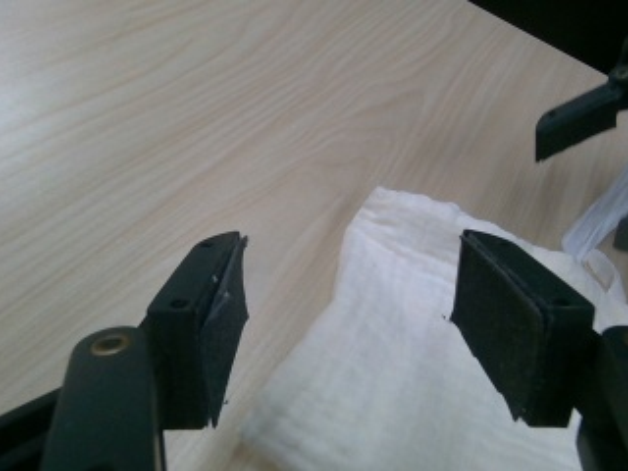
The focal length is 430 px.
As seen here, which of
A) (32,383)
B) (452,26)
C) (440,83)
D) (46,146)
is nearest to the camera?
(32,383)

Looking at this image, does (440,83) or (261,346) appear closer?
(261,346)

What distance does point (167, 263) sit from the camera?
0.182 m

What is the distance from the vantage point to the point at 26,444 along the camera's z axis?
0.060m

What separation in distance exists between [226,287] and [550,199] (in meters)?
0.252

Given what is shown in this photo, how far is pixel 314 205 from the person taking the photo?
221 mm

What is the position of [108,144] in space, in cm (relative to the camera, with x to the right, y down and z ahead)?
(-10.3, -4.6, 21.1)

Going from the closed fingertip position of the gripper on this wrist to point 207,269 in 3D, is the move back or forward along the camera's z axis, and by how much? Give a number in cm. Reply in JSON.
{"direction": "back", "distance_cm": 3.1}

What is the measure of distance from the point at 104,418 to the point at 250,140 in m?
0.200

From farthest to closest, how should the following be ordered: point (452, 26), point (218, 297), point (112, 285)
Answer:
point (452, 26)
point (112, 285)
point (218, 297)

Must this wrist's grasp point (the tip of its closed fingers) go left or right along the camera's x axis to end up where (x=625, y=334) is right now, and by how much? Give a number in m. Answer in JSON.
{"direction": "right", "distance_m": 0.041}

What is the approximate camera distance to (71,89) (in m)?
0.226

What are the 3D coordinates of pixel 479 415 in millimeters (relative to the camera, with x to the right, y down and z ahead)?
(67, 72, 171)

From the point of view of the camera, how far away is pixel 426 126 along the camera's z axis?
0.932 ft

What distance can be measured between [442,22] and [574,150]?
163mm

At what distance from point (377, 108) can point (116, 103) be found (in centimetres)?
15.9

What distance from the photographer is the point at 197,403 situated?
0.072 m

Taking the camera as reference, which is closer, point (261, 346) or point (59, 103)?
point (261, 346)

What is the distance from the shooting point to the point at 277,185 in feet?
0.729

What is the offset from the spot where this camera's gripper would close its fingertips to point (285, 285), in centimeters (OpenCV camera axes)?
(-2.1, 1.5, 7.6)

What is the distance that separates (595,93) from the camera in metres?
0.205

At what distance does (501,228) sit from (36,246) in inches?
9.02

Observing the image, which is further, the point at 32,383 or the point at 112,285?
the point at 112,285

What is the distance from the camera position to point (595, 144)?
1.054 feet

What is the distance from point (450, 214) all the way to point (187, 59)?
18.5cm

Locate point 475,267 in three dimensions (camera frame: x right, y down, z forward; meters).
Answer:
(0.035, 0.007, 0.092)

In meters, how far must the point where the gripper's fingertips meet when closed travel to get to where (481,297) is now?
0.036
